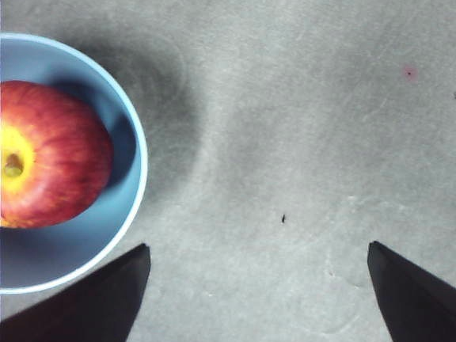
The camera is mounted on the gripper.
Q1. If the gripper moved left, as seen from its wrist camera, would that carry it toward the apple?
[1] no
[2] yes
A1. [2]

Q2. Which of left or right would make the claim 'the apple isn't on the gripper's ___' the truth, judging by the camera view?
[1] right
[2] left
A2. [1]

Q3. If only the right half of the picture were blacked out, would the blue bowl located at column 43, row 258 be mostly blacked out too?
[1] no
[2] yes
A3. [1]

